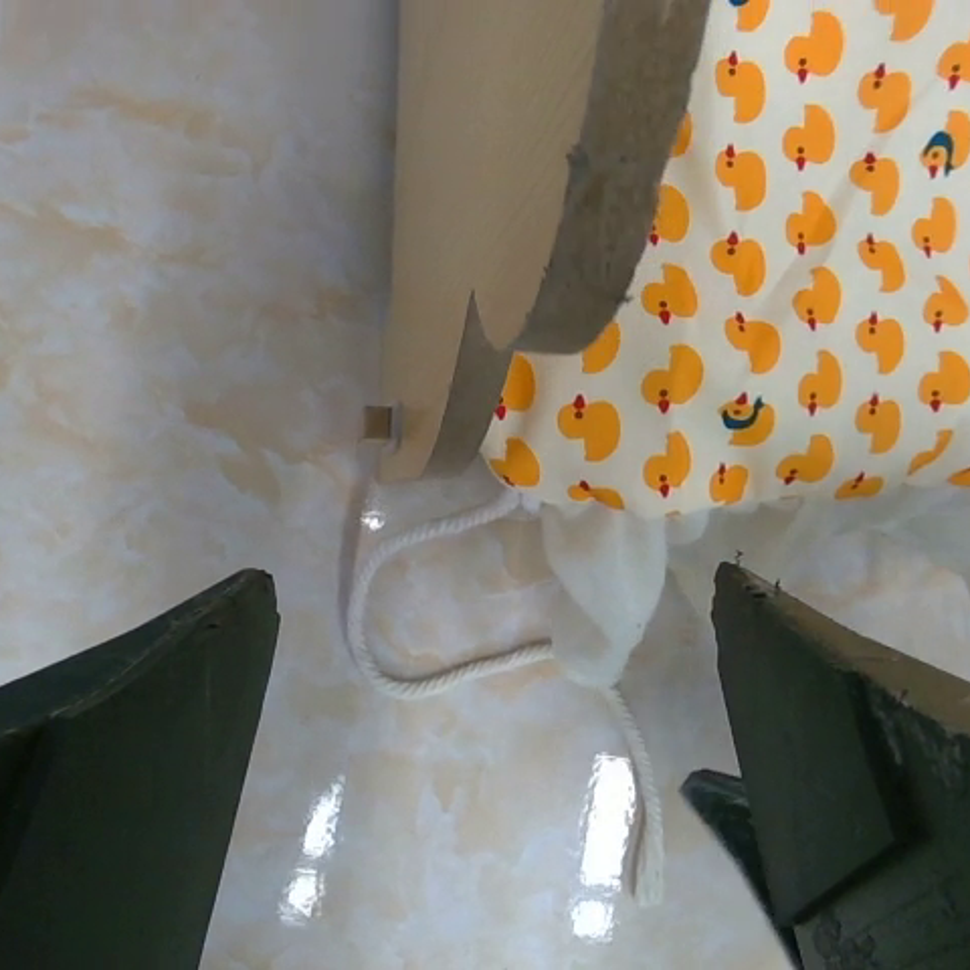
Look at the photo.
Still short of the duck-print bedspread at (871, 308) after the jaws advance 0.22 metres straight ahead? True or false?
false
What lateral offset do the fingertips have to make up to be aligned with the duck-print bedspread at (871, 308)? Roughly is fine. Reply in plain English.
It's 0.10 metres to the right.
